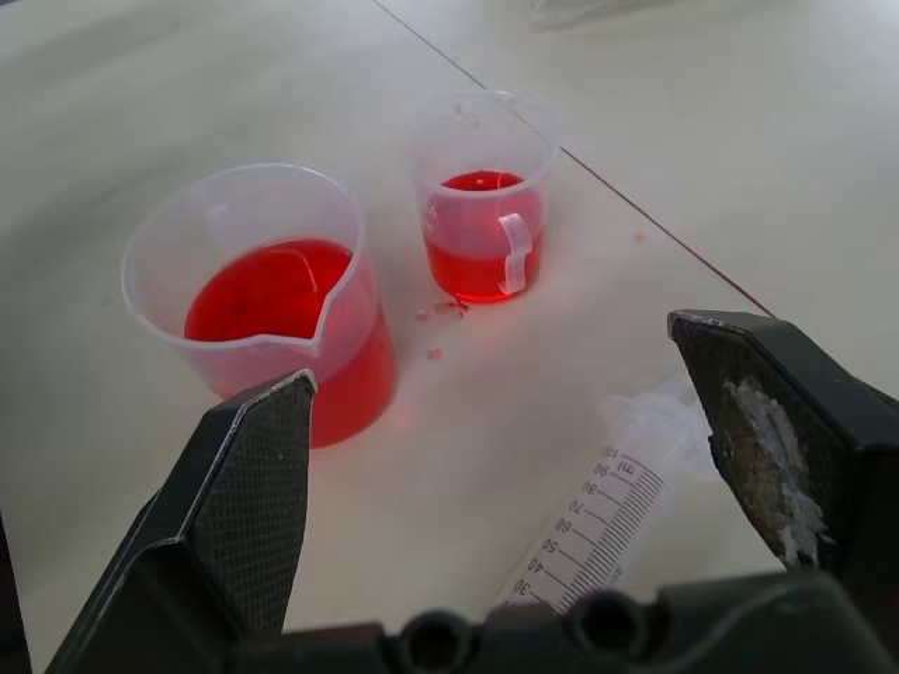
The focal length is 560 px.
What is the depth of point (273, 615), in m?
0.072
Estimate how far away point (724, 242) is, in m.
0.332
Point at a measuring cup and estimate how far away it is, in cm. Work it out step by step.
Pixel: (469, 202)
Endpoints: (417, 196), (547, 196)
Apparent size = 547 - 417 = 130 px
True size ≈ 6.3 cm
Distance from the camera = focal length × true size / apparent size = 560 × 6.3 / 130 = 27.1 cm
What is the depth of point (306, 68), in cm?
44.6
